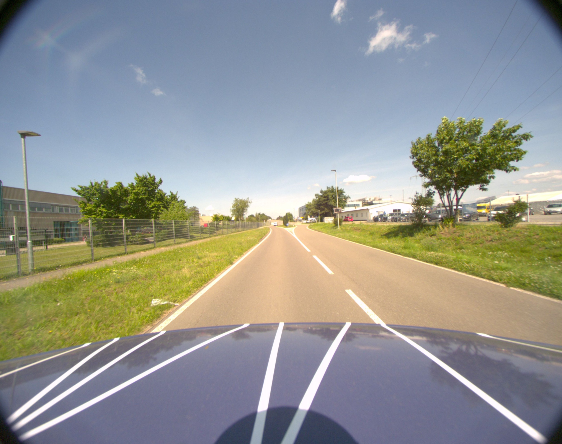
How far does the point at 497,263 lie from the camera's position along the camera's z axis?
6959 millimetres

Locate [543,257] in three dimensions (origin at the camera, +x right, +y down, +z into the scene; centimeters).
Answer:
(848, 108, 640)

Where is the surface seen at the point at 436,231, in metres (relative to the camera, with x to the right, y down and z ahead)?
(9.49, 0.44, 12.16)

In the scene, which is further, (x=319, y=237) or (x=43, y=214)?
(x=43, y=214)

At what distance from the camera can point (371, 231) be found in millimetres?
19335

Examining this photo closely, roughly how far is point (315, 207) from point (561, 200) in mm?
46127

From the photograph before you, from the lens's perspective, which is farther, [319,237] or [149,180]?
[149,180]

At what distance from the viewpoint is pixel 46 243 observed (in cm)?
742

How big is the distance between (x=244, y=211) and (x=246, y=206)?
1655 millimetres

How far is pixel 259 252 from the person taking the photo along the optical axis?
11.5m

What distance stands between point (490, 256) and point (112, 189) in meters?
28.5

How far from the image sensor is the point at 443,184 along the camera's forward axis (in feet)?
36.0

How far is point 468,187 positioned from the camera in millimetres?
10814

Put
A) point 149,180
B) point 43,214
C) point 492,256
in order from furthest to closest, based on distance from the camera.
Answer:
1. point 43,214
2. point 149,180
3. point 492,256

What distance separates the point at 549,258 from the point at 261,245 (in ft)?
42.9

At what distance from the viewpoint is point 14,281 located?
21.3ft

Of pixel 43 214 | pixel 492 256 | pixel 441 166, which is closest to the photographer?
pixel 492 256

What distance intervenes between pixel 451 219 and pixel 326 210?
51.2m

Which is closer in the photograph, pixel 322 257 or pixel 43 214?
pixel 322 257

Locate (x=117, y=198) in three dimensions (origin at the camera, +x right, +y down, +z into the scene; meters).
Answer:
(-17.01, -2.64, 20.36)

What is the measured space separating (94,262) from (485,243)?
17.7 metres

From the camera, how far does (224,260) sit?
8935 mm

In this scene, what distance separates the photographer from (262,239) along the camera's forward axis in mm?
19127
